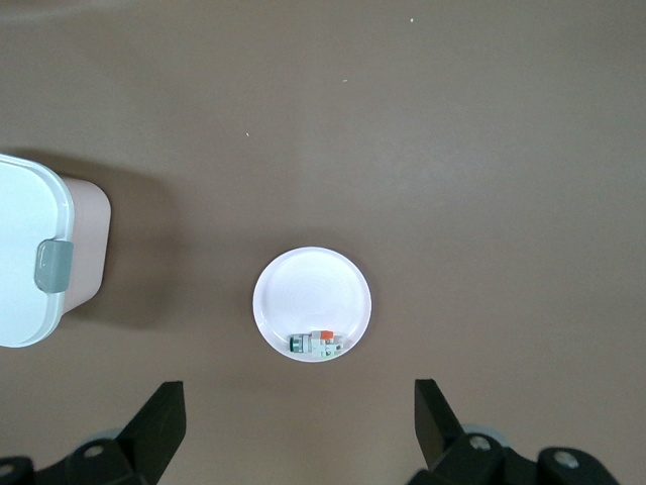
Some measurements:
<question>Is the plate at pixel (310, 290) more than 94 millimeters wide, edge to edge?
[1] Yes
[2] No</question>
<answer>1</answer>
